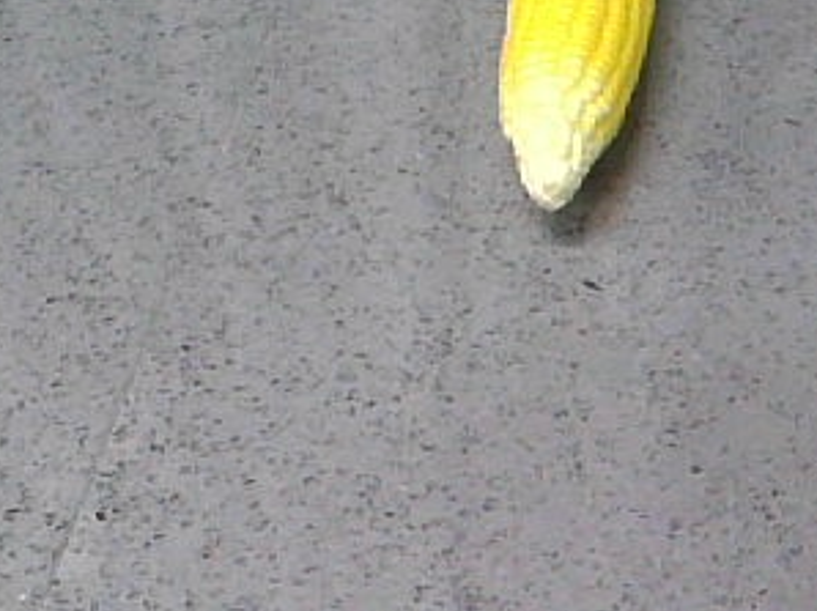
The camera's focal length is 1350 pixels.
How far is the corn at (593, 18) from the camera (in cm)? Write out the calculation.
Actual span ~ 4.7 cm
Edges: (507, 6), (654, 27)
Span in pixels = sqrt((654 - 507)**2 + (27 - 6)**2) = 148 px
Depth = focal length * actual span / span in pixels = 1350 * 4.7 / 148 = 42.9 cm
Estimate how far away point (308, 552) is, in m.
0.330
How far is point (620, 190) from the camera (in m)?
0.422
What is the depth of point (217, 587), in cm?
32.4
